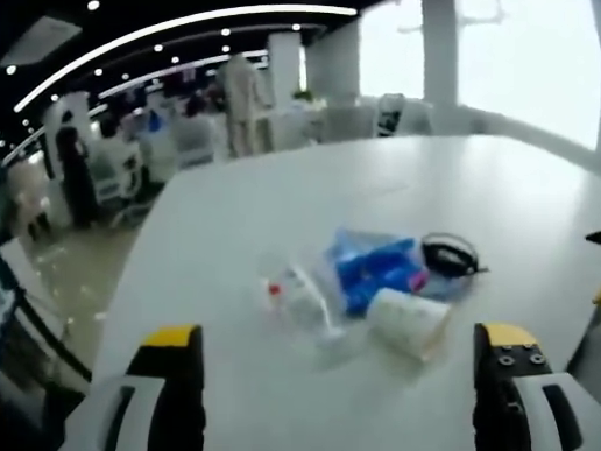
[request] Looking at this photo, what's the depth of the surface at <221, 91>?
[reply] Around 223.4 centimetres
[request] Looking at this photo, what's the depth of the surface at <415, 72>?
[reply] Around 278.7 centimetres
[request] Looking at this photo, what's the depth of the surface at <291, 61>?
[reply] Around 481.6 centimetres
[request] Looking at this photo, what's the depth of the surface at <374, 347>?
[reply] Around 25.3 centimetres
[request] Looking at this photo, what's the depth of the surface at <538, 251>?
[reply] Around 32.2 centimetres
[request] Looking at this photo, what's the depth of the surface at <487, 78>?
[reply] Around 172.6 centimetres
